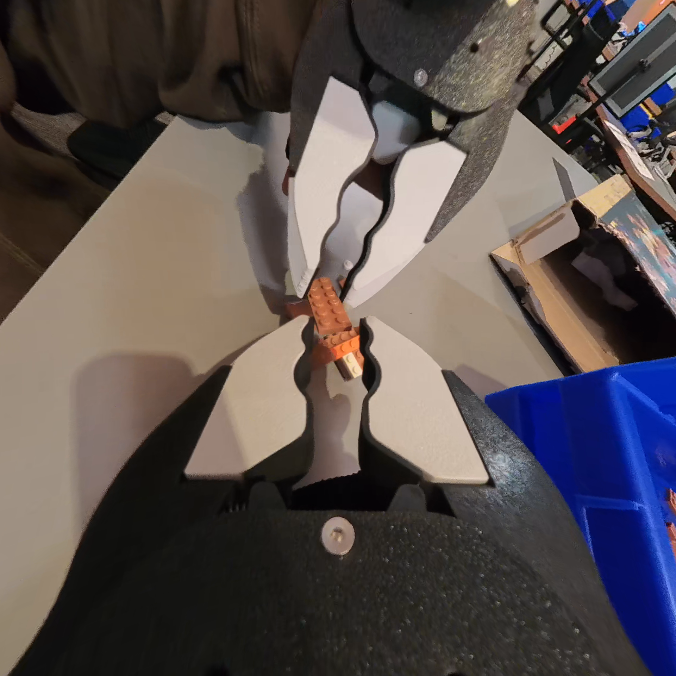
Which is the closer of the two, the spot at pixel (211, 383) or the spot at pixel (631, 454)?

the spot at pixel (211, 383)

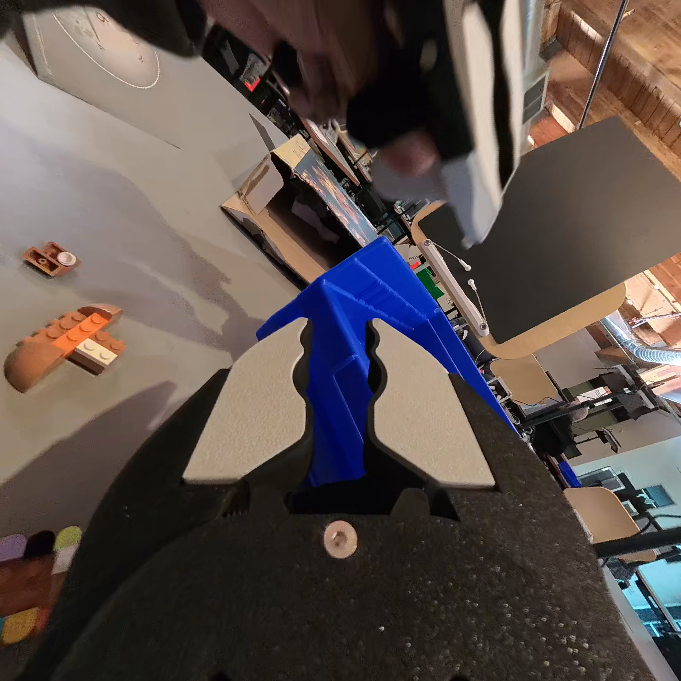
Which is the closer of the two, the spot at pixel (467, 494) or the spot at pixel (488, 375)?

the spot at pixel (467, 494)

